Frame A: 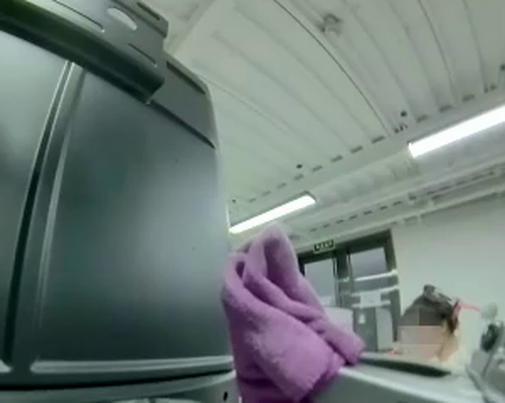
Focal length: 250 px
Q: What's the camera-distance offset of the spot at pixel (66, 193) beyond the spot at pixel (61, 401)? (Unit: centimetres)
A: Approx. 8.3 centimetres
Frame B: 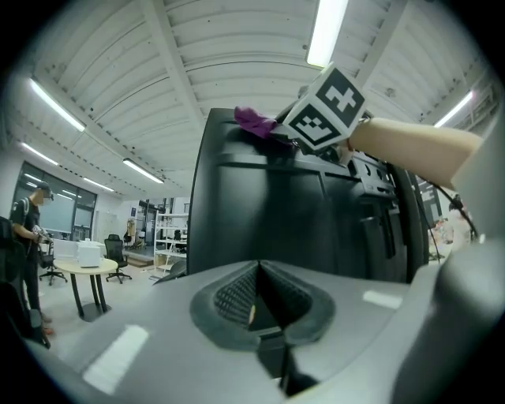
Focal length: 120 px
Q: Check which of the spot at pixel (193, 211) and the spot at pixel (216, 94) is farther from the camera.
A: The spot at pixel (216, 94)
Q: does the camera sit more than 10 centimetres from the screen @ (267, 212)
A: Yes
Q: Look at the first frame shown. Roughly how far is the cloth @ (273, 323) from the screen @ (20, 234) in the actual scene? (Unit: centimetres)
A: Approx. 17.4 centimetres
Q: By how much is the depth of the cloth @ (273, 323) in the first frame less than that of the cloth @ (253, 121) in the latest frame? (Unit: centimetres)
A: 10.9 centimetres
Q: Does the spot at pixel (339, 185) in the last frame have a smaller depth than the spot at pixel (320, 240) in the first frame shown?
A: Yes
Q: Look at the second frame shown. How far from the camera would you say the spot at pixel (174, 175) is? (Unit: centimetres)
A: Approx. 288.8 centimetres
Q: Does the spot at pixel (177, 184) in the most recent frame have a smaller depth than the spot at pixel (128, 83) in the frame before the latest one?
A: No
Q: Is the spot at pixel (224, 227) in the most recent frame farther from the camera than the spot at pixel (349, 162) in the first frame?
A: No
